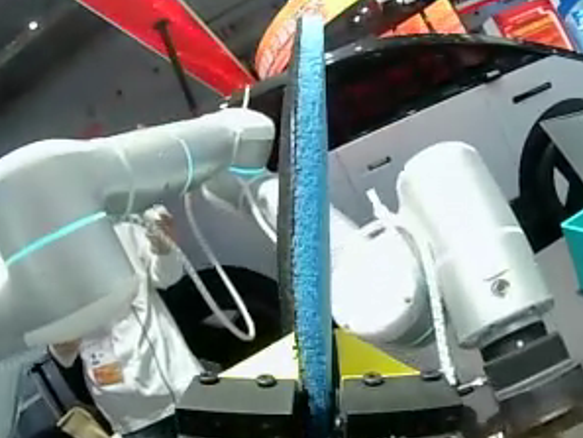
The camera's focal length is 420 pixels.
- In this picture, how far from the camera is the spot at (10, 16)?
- Roughly 4379 millimeters from the viewpoint.
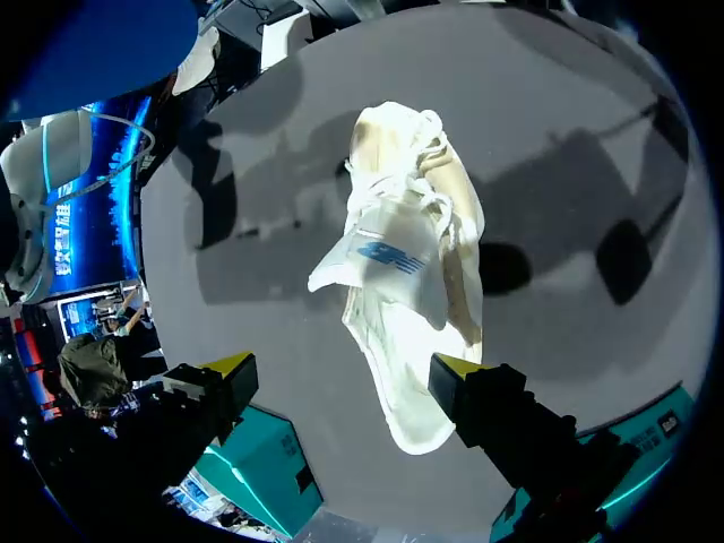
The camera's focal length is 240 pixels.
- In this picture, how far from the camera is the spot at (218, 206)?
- Roughly 350 millimeters from the viewpoint.
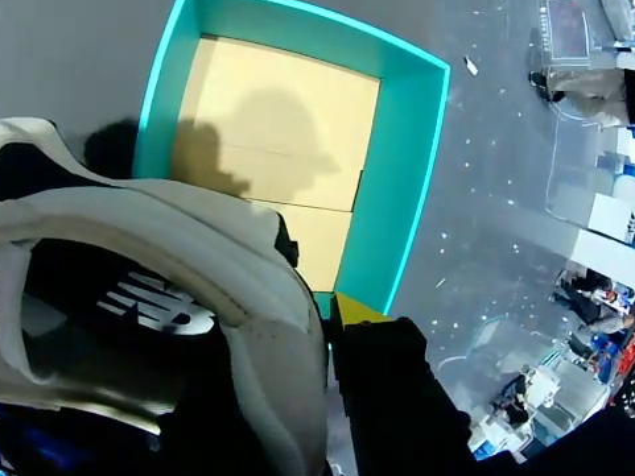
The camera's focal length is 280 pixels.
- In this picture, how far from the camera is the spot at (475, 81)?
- Roughly 431 millimeters from the viewpoint.
